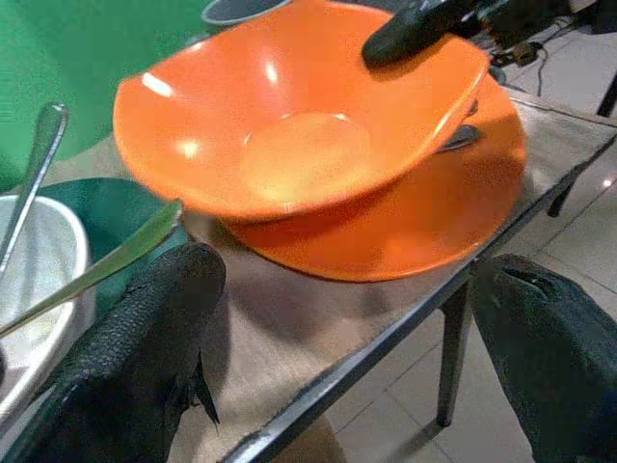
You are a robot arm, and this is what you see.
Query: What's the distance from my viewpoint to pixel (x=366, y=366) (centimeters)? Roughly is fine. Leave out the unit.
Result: 19
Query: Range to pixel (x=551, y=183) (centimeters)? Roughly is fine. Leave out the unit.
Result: 22
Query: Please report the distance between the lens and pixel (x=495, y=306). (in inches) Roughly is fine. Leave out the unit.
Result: 3
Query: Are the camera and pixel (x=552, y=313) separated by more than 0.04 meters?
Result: Yes.
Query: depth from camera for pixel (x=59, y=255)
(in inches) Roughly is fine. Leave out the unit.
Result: 7
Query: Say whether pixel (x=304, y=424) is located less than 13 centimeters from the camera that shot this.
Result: No.
